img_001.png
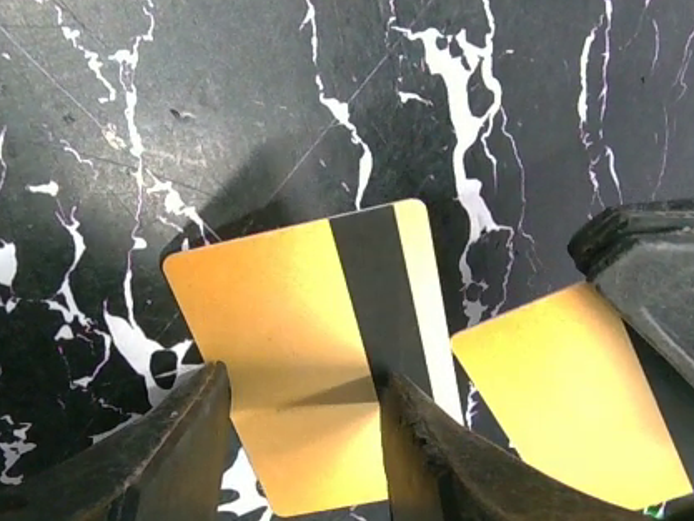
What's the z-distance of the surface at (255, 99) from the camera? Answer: The camera is 13.4 centimeters from the surface at (255, 99).
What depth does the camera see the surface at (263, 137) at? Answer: It's 13.8 centimeters away.
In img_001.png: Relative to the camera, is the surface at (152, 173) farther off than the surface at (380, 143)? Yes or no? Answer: no
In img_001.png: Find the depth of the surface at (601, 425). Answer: It's about 15.8 centimeters away.
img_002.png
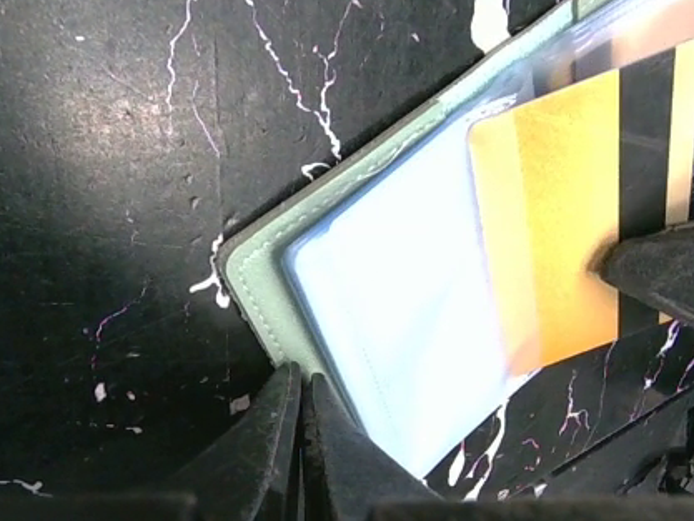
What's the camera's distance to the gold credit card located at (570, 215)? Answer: I'd estimate 16.4 centimeters.
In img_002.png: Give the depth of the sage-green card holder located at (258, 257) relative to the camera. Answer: I'd say 12.8 centimeters.
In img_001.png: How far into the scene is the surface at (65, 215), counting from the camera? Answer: Depth: 11.6 centimeters.
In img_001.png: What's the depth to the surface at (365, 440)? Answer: Depth: 15.1 centimeters.
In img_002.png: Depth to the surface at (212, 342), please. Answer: The depth is 13.2 centimeters.
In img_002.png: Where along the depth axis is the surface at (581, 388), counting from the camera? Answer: The camera is 24.8 centimeters from the surface at (581, 388).
